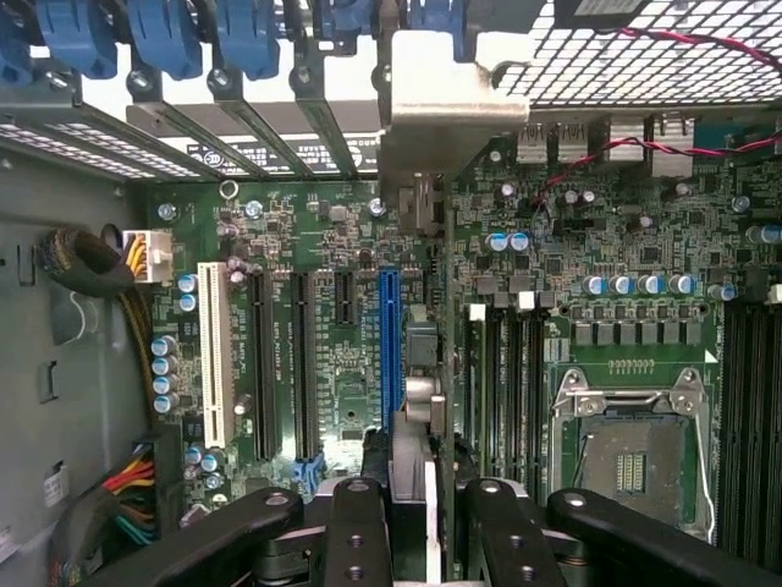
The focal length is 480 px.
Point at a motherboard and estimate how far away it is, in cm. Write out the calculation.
Pixel: (582, 292)
Edges: (152, 315), (722, 345)
Size in the image = √((722 − 152)² + (345 − 315)²) = 571 px
Actual size ≈ 27.4 cm
Distance = focal length × actual size / size in the image = 480 × 27.4 / 571 = 23.0 cm
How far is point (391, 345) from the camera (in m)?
0.227
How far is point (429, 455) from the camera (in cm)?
12.4
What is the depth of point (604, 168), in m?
0.209
